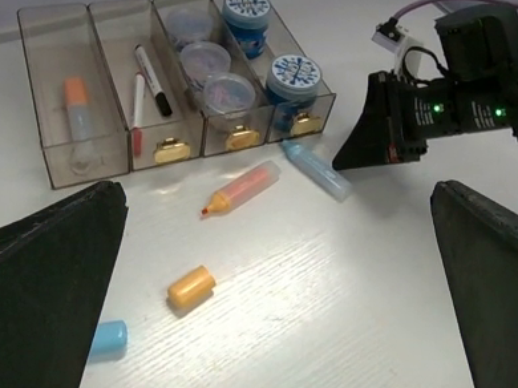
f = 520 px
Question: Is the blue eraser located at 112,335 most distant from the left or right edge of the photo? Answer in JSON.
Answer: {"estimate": "right"}

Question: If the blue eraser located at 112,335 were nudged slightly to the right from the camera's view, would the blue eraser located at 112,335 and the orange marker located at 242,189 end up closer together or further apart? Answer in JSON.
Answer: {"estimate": "closer together"}

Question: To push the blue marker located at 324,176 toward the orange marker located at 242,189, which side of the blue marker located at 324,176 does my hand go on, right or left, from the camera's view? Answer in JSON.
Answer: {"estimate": "right"}

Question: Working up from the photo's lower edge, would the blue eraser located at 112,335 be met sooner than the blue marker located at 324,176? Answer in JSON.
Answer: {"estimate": "yes"}

